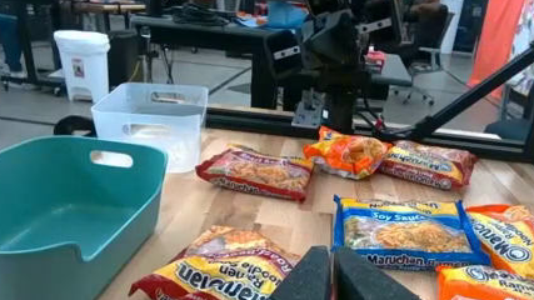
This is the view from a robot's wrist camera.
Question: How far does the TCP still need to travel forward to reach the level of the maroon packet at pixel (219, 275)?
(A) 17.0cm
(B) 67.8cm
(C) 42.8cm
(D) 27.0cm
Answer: (A)

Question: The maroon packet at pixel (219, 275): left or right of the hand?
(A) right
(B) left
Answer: (B)

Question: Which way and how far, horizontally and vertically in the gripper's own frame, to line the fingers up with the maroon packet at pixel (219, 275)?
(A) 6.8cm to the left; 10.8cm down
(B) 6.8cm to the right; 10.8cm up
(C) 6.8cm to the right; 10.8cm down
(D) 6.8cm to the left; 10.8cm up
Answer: (A)

